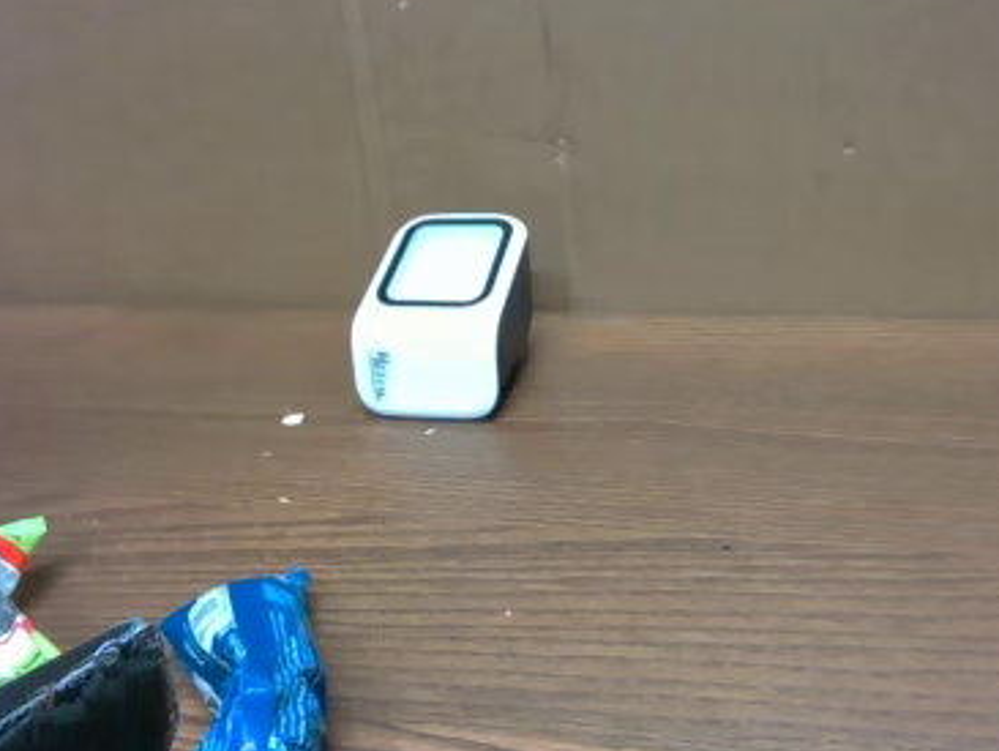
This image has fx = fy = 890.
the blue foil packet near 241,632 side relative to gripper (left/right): Left.
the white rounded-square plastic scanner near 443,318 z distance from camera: 51.5 centimeters.
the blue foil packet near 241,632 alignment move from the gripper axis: Left: 12.5 centimeters / down: 14.8 centimeters.
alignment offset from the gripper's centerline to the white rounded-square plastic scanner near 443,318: Left: 9.1 centimeters / down: 12.8 centimeters.
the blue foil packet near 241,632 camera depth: 30.8 centimeters.
